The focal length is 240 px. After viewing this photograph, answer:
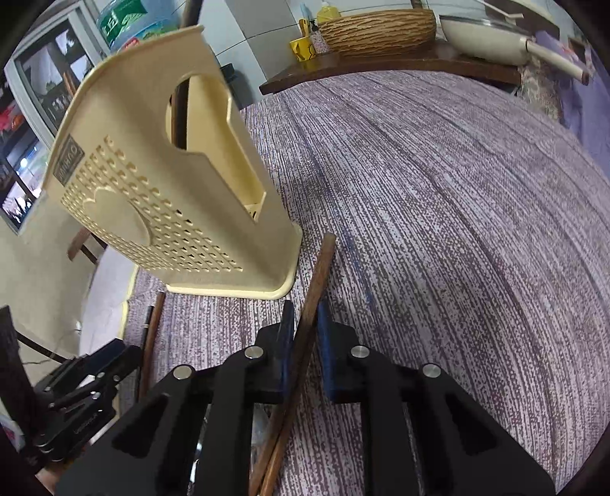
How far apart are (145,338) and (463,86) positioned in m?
0.538

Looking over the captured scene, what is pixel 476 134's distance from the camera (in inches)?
6.88

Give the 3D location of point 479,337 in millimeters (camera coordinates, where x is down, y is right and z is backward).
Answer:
(48, 93, -93)

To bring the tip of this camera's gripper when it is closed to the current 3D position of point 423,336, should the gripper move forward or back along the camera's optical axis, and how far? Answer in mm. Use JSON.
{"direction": "back", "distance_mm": 23}

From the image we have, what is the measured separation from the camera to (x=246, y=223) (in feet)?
0.367

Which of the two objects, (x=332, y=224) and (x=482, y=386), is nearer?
(x=482, y=386)

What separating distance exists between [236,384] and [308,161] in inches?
8.44

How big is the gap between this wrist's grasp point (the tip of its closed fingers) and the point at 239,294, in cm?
5.6

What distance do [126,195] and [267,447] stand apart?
5.37 inches

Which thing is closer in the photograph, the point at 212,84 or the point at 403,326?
the point at 212,84

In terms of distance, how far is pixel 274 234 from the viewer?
0.139 metres

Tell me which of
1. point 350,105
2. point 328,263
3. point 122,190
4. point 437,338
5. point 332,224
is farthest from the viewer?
point 350,105

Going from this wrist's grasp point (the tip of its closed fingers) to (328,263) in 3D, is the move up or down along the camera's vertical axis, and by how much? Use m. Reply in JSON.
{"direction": "up", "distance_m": 0.027}

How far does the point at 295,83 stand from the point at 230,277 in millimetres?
681

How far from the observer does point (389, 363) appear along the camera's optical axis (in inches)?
2.78

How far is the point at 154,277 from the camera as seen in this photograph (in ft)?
0.699

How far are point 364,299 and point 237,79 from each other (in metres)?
0.905

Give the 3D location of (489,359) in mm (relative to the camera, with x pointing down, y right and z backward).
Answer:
(58, 97, -83)

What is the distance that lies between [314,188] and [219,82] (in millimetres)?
129

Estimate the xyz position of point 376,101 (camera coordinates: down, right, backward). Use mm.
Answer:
(-207, 102, -275)

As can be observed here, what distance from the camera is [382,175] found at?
0.183m

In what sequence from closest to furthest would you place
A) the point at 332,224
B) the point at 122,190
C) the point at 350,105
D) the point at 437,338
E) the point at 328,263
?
the point at 122,190 → the point at 437,338 → the point at 328,263 → the point at 332,224 → the point at 350,105

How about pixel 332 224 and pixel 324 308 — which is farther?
pixel 332 224

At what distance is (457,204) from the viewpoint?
0.467 feet

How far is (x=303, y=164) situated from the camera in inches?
9.10

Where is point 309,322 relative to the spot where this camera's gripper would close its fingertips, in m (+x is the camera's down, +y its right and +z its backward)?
(0.004, 0.002, 0.007)

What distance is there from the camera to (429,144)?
0.619 feet
